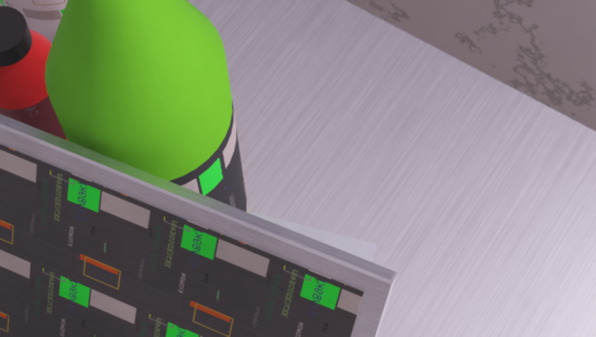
The point at (x=72, y=286) is at a depth of 45.4 cm.
The z-distance from the camera to the point at (x=241, y=51) is 67.0 cm.
Of the point at (x=188, y=336) and the point at (x=235, y=193), the one with the larger depth is the point at (x=235, y=193).
Measured point to point, the point at (x=22, y=62) and the point at (x=188, y=336) are 20.1 cm apart.
The point at (x=22, y=62) lies at roughly 56.1 cm from the camera.
From the lens, the point at (x=308, y=135) is about 64.1 cm away.
The range from the camera to the point at (x=230, y=43) is 67.4 cm.
